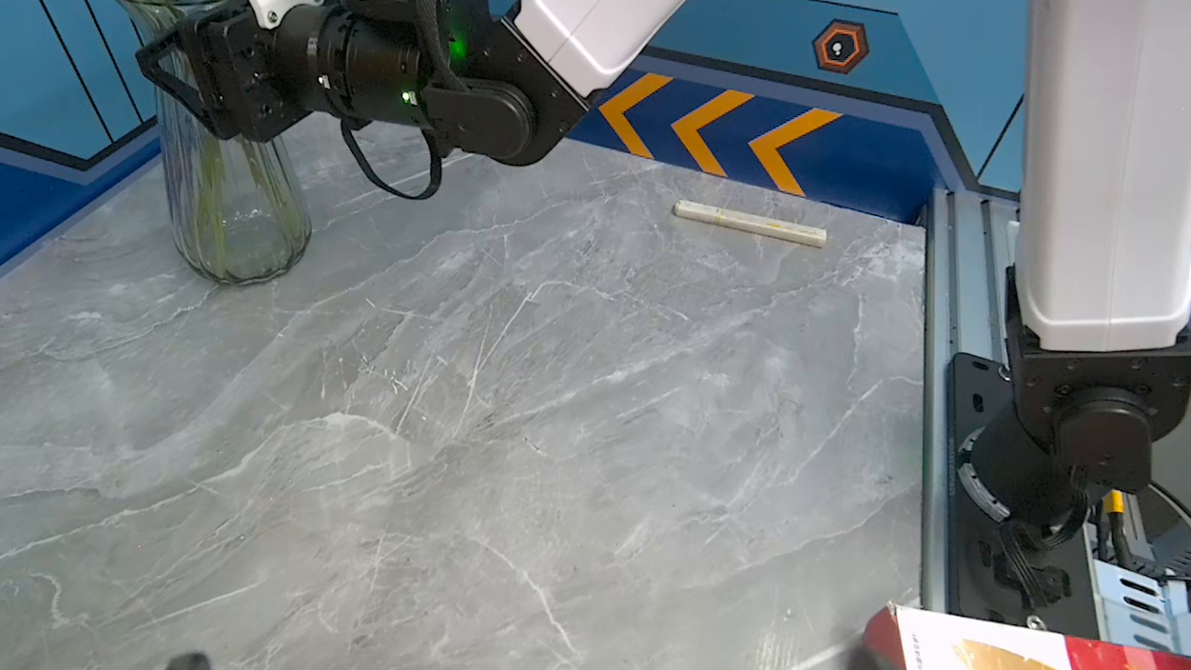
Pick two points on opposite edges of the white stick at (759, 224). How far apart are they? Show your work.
True size: about 13.3 cm
Opposite edges: (675, 207), (826, 239)
Size in the image = sqrt((826 - 675)^2 + (239 - 207)^2) = 154 px
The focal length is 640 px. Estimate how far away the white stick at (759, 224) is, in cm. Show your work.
Depth = focal length * true size / size in the image = 640 * 13.3 / 154 = 55.3 cm
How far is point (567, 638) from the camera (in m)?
0.346
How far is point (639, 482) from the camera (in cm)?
40.7
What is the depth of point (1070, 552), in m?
0.375
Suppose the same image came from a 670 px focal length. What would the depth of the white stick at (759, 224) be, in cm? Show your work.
Depth = focal length * true size / size in the image = 670 * 13.3 / 154 = 57.9 cm
